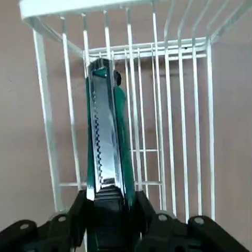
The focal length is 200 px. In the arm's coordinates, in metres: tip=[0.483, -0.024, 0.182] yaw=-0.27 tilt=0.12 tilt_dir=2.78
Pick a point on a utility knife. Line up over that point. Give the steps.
Utility knife: at (107, 131)
Where the gripper would land: (114, 198)
Error right in the picture ≈ -0.003 m
Error up in the picture ≈ 0.052 m
Picture right, in the arm's axes = (cos(yaw), sin(yaw)) = (cos(-0.27), sin(-0.27)) = (0.964, -0.267)
Picture up, in the arm's axes = (-sin(yaw), cos(yaw)) = (0.267, 0.964)
Move = error right * picture right + error up * picture up = -0.003 * (0.964, -0.267) + 0.052 * (0.267, 0.964) = (0.011, 0.051) m
Goal = tip + move = (0.483, -0.024) + (0.011, 0.051) = (0.494, 0.027) m
Distance to move = sqrt(0.011^2 + 0.051^2) = 0.052 m
Already lined up (within 0.02 m)? 0.052 >= 0.02, so no
